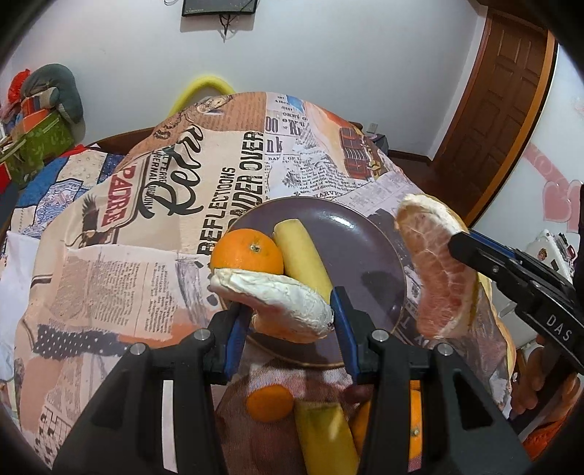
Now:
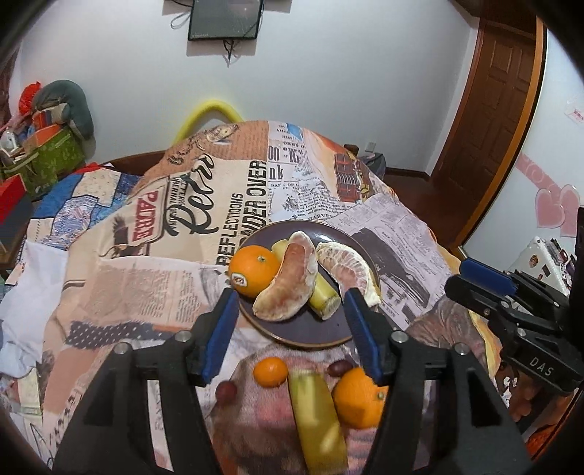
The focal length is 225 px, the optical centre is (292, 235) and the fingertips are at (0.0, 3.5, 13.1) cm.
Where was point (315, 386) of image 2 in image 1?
[331, 423]
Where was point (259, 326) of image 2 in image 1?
[252, 339]
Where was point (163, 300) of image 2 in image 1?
[130, 302]
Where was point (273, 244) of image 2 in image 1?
[271, 227]
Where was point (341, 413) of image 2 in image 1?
[358, 445]
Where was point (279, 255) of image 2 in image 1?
[279, 242]
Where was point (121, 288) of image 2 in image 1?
[85, 285]
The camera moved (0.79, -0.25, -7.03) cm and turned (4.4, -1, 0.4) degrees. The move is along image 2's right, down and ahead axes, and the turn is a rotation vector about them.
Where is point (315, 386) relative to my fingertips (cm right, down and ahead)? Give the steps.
In image 1: (331, 423)
Lens distortion: too large to triangulate
Estimated depth ≈ 16.9 cm
Right of the camera ≈ 2.1 cm
Down from the camera ≈ 13.6 cm
Offset = (right, down, depth) − fingertips = (2.1, 13.6, 16.9) − (0.0, 3.5, 13.1) = (2.1, 10.1, 3.8) cm
Would closing now pinch that exact spot? no
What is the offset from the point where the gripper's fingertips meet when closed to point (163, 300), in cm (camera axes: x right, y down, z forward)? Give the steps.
In image 1: (130, 302)
Lens distortion: too large to triangulate
Estimated depth ≈ 22.8 cm
Right of the camera ≈ -15.4 cm
Down from the camera ≈ 7.7 cm
Offset = (right, down, depth) − fingertips = (-15.4, 7.7, 22.8) − (0.0, 3.5, 13.1) = (-15.4, 4.2, 9.7) cm
Would closing now pinch that exact spot? no
